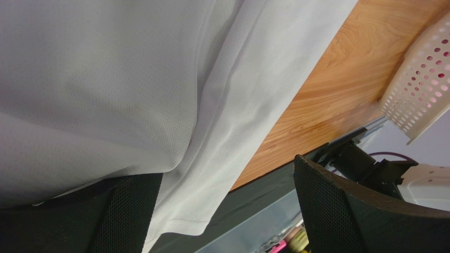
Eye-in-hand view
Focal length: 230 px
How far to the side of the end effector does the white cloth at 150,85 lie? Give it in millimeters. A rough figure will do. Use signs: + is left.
36
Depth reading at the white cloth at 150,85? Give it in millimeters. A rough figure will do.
108
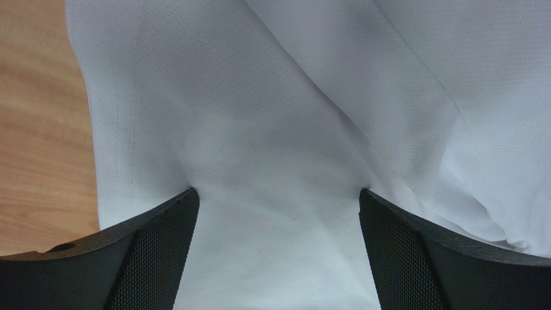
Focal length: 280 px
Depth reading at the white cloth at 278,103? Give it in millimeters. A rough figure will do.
117
